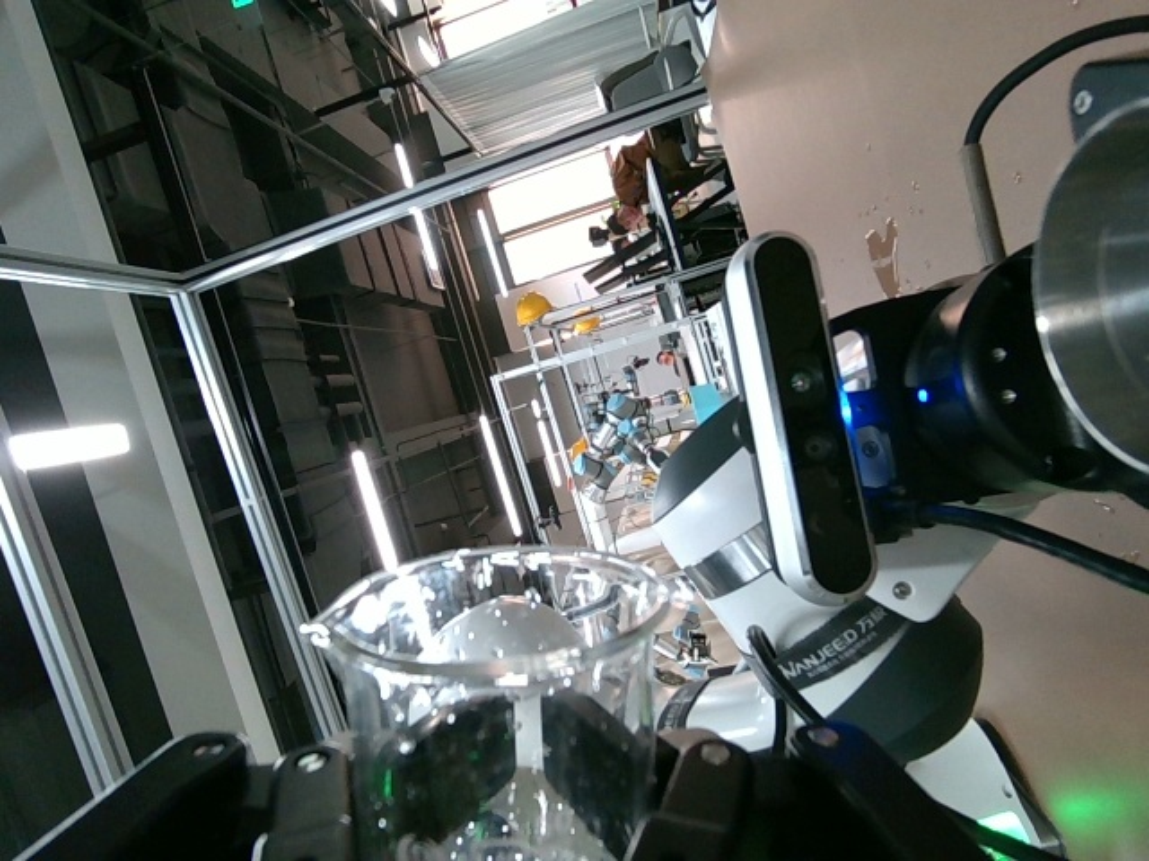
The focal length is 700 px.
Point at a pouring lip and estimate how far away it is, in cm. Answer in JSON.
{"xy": [521, 671], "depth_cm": 9.5}
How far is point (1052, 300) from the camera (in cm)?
18.6
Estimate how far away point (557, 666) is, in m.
0.096
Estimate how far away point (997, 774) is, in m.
0.686
